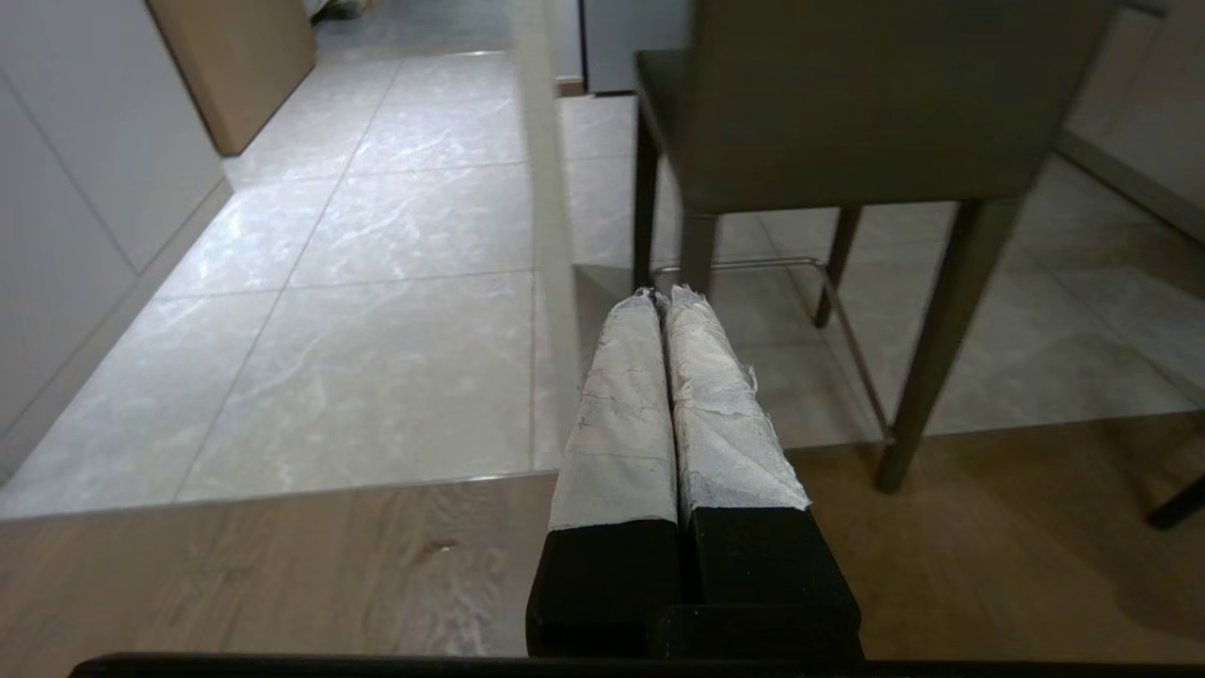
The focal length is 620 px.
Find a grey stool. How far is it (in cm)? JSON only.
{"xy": [847, 104], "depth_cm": 57.2}
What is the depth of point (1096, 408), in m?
1.136
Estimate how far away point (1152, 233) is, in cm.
155.4
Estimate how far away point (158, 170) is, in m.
1.555
